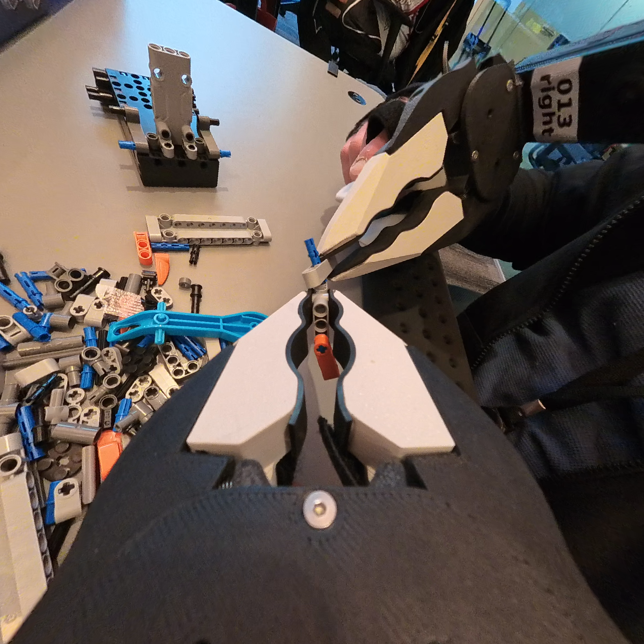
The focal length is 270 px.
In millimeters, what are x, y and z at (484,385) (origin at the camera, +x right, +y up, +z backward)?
(151, -59, -251)

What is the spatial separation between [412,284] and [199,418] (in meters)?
0.225

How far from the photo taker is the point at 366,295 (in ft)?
0.783

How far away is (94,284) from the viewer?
15.9 centimetres

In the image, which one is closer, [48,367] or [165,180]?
[48,367]

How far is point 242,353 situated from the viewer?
9.2cm

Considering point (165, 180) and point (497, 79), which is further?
point (165, 180)

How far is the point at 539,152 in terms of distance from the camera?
8.833ft

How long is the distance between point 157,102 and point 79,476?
8.84 inches

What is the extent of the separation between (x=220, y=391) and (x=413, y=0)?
1.942 m

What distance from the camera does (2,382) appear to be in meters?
0.126

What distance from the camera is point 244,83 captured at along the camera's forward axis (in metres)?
0.338

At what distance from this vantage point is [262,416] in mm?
71

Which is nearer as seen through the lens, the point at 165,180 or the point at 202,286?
the point at 202,286

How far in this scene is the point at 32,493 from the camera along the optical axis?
110 mm

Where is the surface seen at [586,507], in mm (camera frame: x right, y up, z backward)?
(166, -117, -170)

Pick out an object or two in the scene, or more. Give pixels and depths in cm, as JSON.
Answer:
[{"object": "grey holed beam", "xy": [320, 315], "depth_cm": 12.7}, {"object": "table", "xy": [261, 104], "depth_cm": 33.0}, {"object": "blue pin", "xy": [312, 251], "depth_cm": 14.3}, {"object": "light grey connector", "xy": [315, 273], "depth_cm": 14.1}]

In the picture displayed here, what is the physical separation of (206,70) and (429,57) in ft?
6.119
